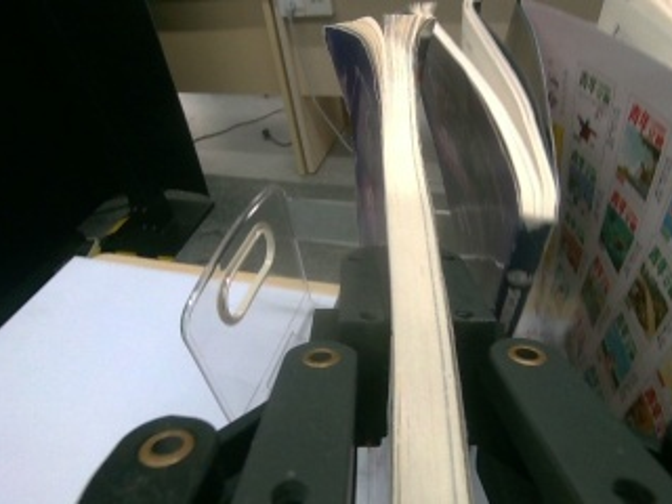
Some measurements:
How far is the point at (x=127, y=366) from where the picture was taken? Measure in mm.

It's roughly 417 mm from the lens.

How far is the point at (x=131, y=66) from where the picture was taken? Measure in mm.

It's roughly 1308 mm from the lens.

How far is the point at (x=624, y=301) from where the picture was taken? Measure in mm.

It's roughly 172 mm from the lens.

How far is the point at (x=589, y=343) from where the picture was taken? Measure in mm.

It's roughly 208 mm from the lens.

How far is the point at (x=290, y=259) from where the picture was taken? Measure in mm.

It's roughly 381 mm from the lens.

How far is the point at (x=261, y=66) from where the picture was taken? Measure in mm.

It's roughly 1574 mm from the lens.

